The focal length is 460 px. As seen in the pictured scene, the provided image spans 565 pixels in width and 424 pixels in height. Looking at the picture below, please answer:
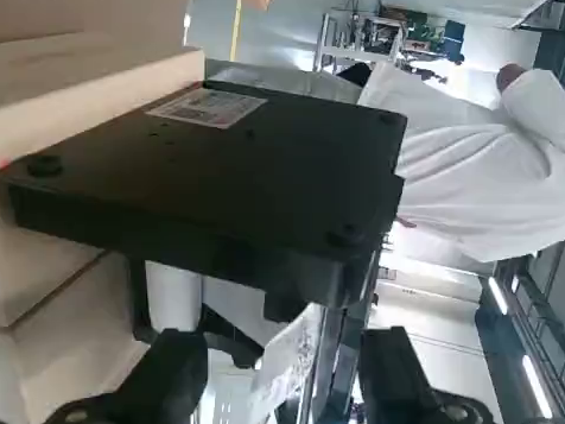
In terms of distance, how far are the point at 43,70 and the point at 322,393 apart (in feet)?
0.750

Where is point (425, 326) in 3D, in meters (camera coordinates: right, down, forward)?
(2.105, 1.676, 6.655)

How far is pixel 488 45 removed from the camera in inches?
245.85

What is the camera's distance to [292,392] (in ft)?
0.660

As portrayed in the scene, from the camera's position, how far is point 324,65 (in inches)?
174.31

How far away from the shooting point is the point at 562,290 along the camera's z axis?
4.999 m

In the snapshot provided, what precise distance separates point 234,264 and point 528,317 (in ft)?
21.207

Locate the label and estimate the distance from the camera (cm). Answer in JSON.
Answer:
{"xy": [286, 365], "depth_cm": 17.7}

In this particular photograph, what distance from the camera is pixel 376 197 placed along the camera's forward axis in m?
0.197

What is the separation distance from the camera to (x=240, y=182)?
0.656 feet

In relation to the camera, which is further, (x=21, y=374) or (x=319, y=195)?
(x=21, y=374)

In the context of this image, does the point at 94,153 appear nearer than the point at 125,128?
Yes

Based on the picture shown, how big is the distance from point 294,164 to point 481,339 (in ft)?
23.209

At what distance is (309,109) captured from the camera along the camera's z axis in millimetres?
301

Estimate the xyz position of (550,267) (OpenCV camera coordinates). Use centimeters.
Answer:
(331.8, 69.5, 546.3)

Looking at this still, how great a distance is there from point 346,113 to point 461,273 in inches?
280.62

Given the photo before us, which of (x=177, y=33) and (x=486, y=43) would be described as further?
(x=486, y=43)

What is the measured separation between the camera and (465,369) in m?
6.098
